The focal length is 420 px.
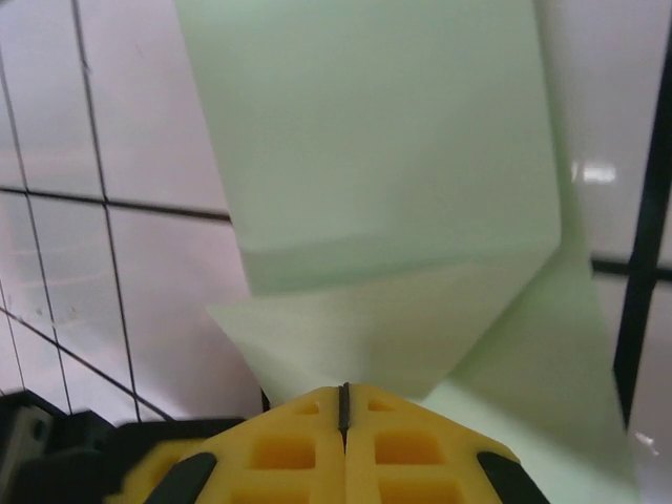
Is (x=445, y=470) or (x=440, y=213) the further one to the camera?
(x=440, y=213)

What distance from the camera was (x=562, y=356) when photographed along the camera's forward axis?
0.275 ft

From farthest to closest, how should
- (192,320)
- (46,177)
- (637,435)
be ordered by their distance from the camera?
(46,177) → (192,320) → (637,435)

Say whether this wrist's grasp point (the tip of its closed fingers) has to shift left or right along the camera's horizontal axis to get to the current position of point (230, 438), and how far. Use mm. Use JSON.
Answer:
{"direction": "left", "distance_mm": 19}

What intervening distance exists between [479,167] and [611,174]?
24mm

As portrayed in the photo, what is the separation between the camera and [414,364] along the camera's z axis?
107 millimetres

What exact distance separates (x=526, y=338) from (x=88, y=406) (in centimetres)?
27.4

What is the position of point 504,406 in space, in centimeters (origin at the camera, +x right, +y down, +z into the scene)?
(3.8, 3.4, 9.4)

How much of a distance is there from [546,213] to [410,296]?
0.037 m

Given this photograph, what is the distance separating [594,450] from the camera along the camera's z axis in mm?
84

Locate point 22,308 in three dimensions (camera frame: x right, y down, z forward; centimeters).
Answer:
(-23.1, 3.8, 30.3)

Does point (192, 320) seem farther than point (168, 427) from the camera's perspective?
Yes

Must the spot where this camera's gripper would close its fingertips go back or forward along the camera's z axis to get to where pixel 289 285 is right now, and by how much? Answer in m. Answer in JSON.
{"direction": "forward", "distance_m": 0.035}

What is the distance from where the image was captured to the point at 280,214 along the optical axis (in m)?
0.123

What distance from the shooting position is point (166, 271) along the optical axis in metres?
0.169

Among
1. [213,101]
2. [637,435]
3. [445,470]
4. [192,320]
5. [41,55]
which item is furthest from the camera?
[41,55]

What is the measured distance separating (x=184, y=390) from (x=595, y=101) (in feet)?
0.586

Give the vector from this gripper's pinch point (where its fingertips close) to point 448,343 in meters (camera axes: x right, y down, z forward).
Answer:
(0.025, -0.013, 0.006)

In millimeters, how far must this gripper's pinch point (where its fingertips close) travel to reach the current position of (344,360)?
28

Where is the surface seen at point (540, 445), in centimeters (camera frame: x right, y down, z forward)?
(4.5, 4.2, 9.1)

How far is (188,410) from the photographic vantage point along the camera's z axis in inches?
7.21

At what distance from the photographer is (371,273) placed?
0.355 ft

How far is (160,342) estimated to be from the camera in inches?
7.30

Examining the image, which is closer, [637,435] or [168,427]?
[637,435]

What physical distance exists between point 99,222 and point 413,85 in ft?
0.555

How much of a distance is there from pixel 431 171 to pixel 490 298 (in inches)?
1.22

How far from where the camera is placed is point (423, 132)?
0.091m
